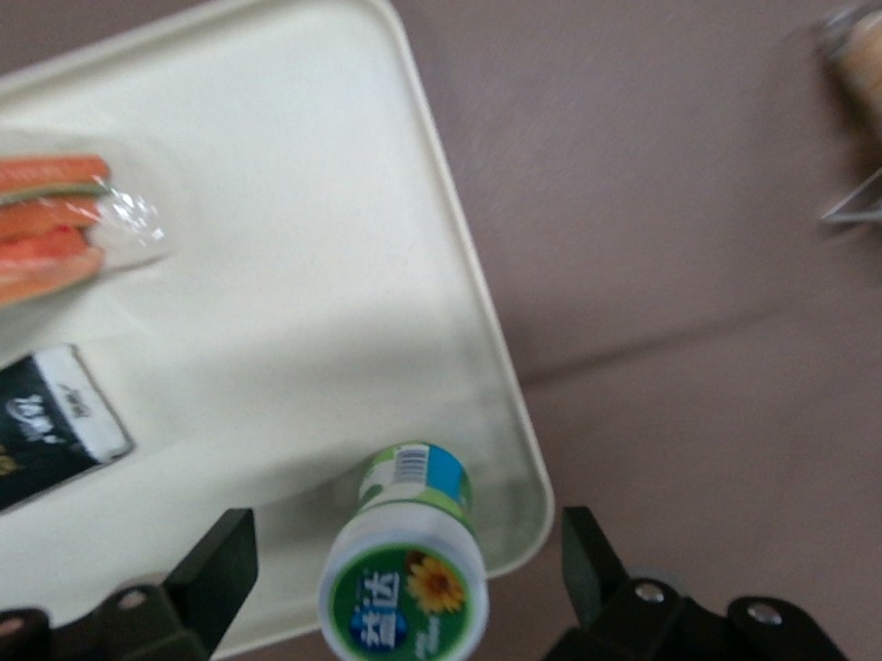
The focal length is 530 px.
Prompt: Left or right of the gripper: the cream tray seen at (317, 207)?
Response: Left

Prompt: If the end effector wanted to touch the green gum seen at (408, 568), how should it shift along each of its own axes?
Response: 2 millimeters left; 18 millimeters down; 1 millimeter forward

Prompt: Determine if the end effector, advanced 100 millimeters along its pointing direction, would still be short of the cream tray seen at (317, 207).
Response: No

